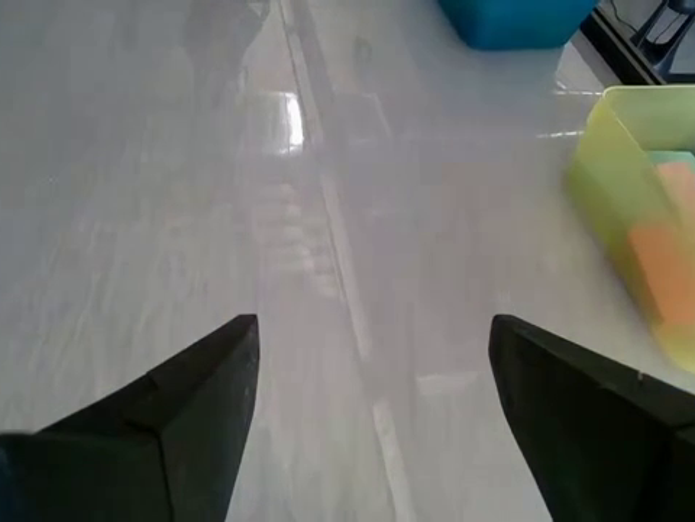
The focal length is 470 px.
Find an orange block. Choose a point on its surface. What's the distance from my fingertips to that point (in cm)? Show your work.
Where the fingertips would meet: pixel (368, 340), depth ≈ 10.9 cm
Orange block: pixel (678, 292), depth ≈ 26.3 cm
Forward = object depth − fingertip depth = 26.3 − 10.9 = 15.4 cm
Right of the fingertips ≈ 19.0 cm
Down from the fingertips ≈ 0.0 cm
Total distance = √(forward² + right² + down²) = √(15.4² + 19.0² + 0.0²) = 24.5 cm
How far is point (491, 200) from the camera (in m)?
0.335
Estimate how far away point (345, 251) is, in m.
0.298
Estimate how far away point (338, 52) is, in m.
0.422
